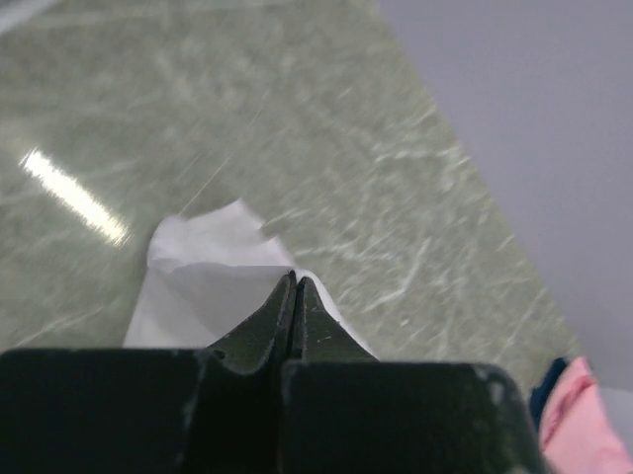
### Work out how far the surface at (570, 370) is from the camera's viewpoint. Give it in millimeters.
706 mm, roughly.

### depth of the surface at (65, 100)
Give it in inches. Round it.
Somewhere near 12 in.

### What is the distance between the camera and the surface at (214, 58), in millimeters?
The surface at (214, 58) sits about 390 mm away.

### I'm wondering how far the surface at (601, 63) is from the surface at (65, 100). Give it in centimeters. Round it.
55 cm or so.

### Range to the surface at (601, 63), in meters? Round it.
Around 0.43 m.

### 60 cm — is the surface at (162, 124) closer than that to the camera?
Yep.

